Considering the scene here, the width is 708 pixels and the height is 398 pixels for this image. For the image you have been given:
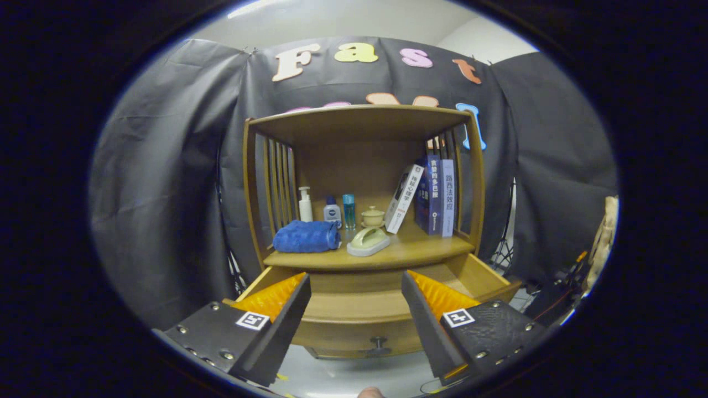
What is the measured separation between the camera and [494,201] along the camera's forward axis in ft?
2.712

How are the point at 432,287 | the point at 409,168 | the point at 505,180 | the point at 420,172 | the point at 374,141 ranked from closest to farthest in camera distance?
the point at 432,287 < the point at 420,172 < the point at 409,168 < the point at 374,141 < the point at 505,180

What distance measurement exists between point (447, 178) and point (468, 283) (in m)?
0.330

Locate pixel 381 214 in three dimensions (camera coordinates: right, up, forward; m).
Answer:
(0.078, -0.031, 0.618)

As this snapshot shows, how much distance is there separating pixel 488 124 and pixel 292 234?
44.62 inches

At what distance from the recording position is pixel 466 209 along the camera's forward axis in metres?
0.800

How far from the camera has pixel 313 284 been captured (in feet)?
1.468

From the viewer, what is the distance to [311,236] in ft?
1.415

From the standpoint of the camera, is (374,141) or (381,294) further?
(374,141)

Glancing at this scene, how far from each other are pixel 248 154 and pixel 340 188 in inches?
16.16

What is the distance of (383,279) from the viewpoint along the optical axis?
458mm

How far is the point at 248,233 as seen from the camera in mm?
686

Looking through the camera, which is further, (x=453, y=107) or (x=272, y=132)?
(x=453, y=107)

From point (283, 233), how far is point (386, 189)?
17.25 inches

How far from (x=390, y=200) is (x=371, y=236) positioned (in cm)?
30.6

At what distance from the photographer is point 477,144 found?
0.348 meters

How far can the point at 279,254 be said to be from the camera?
0.422 meters

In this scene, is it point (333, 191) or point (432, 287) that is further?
point (333, 191)

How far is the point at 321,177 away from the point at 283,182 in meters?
0.172

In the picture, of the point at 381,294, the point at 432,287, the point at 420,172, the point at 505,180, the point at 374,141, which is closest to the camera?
the point at 432,287

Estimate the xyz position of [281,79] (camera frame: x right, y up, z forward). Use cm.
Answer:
(-39.2, 74.2, 63.6)

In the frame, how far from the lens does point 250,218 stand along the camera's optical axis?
353 mm

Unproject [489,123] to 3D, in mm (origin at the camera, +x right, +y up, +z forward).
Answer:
(750, 546, 727)
